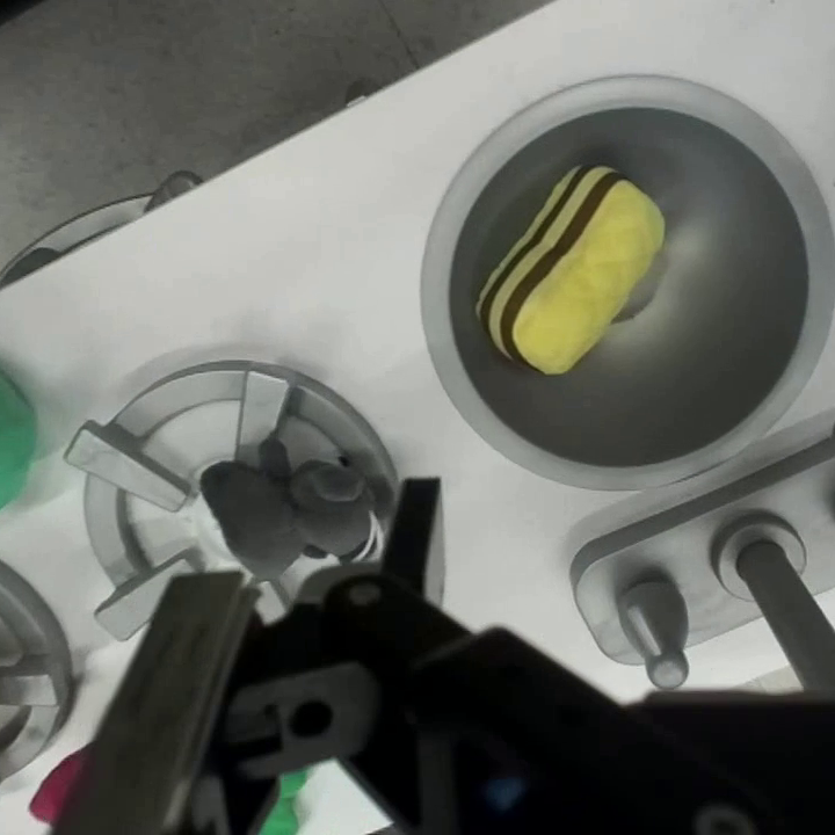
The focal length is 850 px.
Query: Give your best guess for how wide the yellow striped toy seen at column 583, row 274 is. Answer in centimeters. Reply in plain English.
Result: The span of the yellow striped toy seen at column 583, row 274 from edge to edge is 5.3 cm.
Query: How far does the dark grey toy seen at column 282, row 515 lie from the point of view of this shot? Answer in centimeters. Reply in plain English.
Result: Seen from the camera, the dark grey toy seen at column 282, row 515 lies at a depth of 32.8 cm.
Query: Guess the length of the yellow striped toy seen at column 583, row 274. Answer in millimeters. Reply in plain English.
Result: Based on the photo, the length of the yellow striped toy seen at column 583, row 274 is estimated at 87 mm.
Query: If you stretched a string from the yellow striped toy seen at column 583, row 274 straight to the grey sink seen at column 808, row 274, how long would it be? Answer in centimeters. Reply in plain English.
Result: As the crow flies, the yellow striped toy seen at column 583, row 274 to the grey sink seen at column 808, row 274 is 9.3 cm.
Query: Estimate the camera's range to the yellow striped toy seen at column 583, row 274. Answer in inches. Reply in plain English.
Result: The yellow striped toy seen at column 583, row 274 lies at roughly 13.7 in from the camera.
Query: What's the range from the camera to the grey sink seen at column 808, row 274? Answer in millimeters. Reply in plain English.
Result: The grey sink seen at column 808, row 274 lies at roughly 351 mm from the camera.
